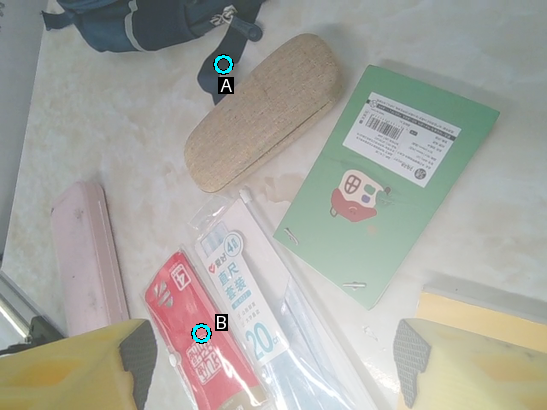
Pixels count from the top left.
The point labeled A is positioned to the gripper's left.
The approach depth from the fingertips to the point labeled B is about 17 cm.
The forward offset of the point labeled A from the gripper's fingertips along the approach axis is 27 cm.
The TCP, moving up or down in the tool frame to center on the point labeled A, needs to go 6 cm up.
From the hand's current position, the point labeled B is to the left.
